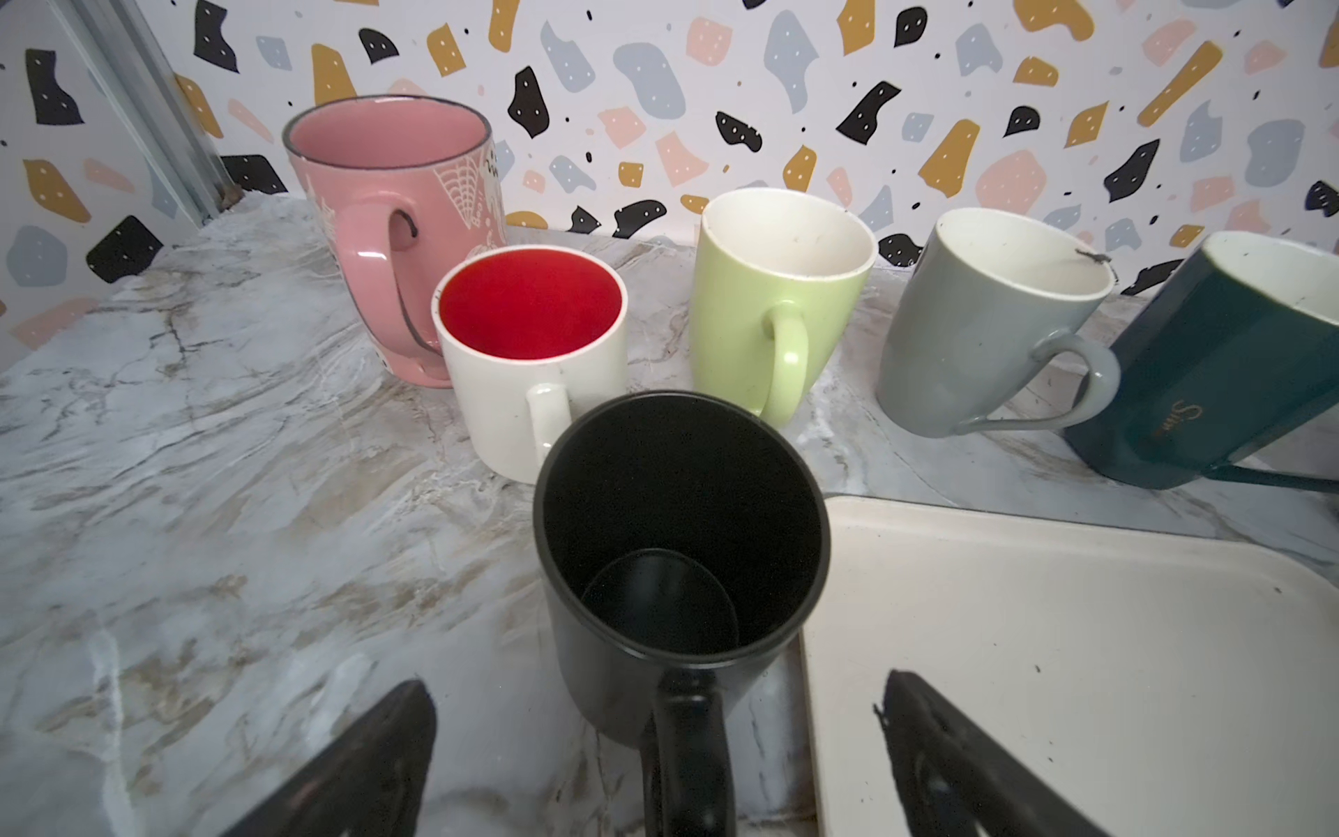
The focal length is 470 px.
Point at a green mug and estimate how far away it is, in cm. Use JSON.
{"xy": [788, 251], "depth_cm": 25.3}
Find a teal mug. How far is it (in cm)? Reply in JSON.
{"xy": [1211, 402], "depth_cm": 22.5}
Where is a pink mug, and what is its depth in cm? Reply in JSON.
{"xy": [429, 222], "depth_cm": 20.5}
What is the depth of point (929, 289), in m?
0.237
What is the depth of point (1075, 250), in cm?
23.2
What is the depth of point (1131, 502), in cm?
26.9
